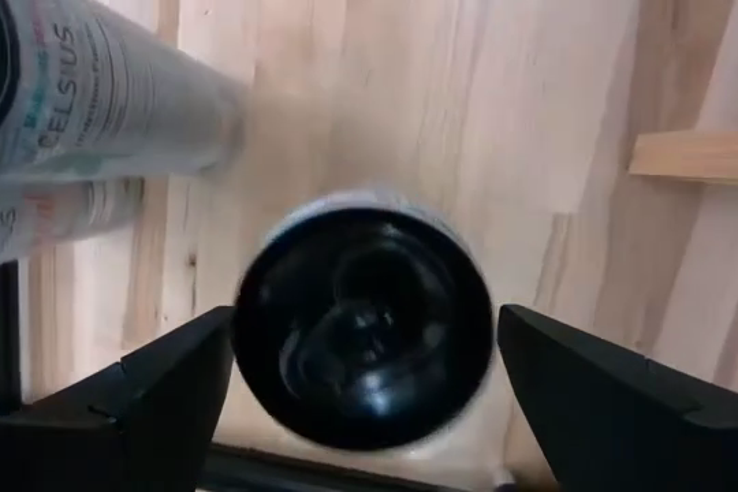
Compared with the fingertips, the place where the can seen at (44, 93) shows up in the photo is higher.
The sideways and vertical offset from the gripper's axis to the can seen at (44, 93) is 7.3 cm left and 5.5 cm up.
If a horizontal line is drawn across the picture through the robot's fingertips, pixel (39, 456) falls below it.
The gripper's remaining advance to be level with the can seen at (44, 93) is 0.6 cm.
